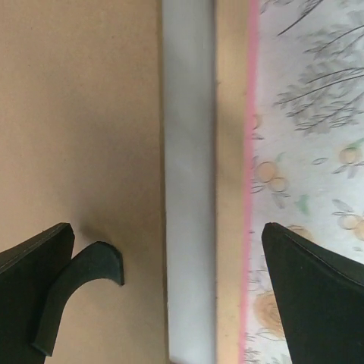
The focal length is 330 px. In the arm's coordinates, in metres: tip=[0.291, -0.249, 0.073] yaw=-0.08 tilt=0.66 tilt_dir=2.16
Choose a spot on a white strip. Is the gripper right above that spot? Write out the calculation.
White strip: pixel (188, 152)
Where the gripper would land: (213, 183)
Gap right in the picture ≈ -0.016 m
Gap up in the picture ≈ 0.020 m
Picture right, in the arm's axes = (cos(yaw), sin(yaw)) = (cos(-0.08), sin(-0.08)) = (0.997, -0.080)
Picture up, in the arm's axes = (-sin(yaw), cos(yaw)) = (0.080, 0.997)
Move = gap right × picture right + gap up × picture up = -0.016 × (0.997, -0.080) + 0.020 × (0.080, 0.997) = (-0.014, 0.021) m
Target = tip + move = (0.291, -0.249) + (-0.014, 0.021) = (0.277, -0.228) m
Length of the move = √((-0.014)² + 0.021²) = 0.025 m
Lined up (within 0.02 m)? 0.025 ≥ 0.02, so no
